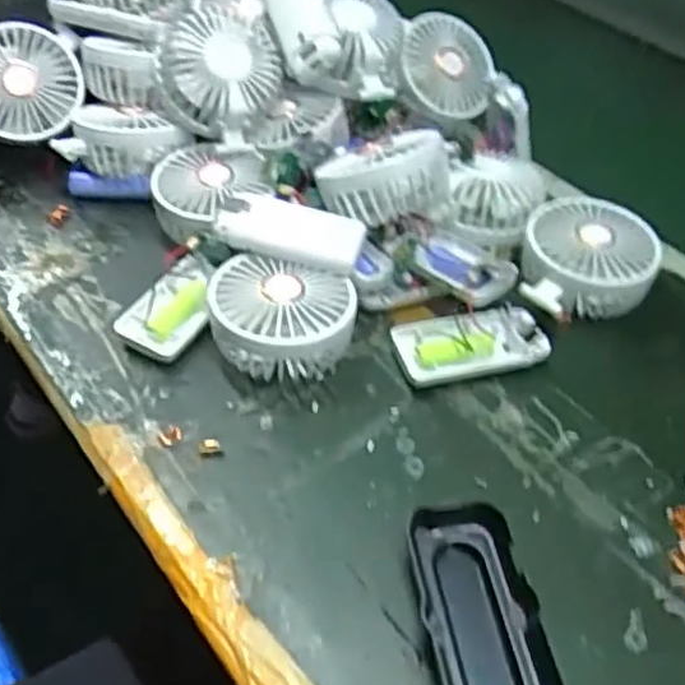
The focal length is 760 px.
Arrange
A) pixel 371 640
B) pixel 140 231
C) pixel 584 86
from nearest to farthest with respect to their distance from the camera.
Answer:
pixel 371 640 < pixel 140 231 < pixel 584 86

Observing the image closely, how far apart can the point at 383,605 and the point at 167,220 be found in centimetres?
29.3

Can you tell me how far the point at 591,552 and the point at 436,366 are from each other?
0.14 metres

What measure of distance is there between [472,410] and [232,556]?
16.3 cm

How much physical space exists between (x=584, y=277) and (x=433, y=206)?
11.1 centimetres

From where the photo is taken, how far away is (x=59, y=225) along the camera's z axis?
55.5 cm

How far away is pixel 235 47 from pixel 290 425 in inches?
10.86

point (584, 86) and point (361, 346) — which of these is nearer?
point (361, 346)

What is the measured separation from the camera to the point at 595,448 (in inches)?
17.15

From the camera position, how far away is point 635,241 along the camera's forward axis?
0.49 meters

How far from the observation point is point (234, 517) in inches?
15.72

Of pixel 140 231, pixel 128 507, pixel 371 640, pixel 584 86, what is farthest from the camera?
pixel 584 86

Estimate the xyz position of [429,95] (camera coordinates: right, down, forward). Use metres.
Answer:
(0.068, -0.195, 0.599)

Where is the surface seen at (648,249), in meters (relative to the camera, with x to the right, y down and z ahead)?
(0.196, -0.060, 0.488)

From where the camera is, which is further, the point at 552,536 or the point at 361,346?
the point at 361,346

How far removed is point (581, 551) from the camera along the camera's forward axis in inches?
15.39

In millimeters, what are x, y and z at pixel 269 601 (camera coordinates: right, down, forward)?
(-35, 126, 371)

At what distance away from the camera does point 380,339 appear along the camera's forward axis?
1.600 feet

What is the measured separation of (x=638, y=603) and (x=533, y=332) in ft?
0.57

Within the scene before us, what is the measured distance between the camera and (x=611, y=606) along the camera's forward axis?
37.1 cm

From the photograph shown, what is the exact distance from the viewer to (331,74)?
542 mm

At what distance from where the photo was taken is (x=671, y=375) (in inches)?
18.64

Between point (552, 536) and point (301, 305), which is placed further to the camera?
point (301, 305)
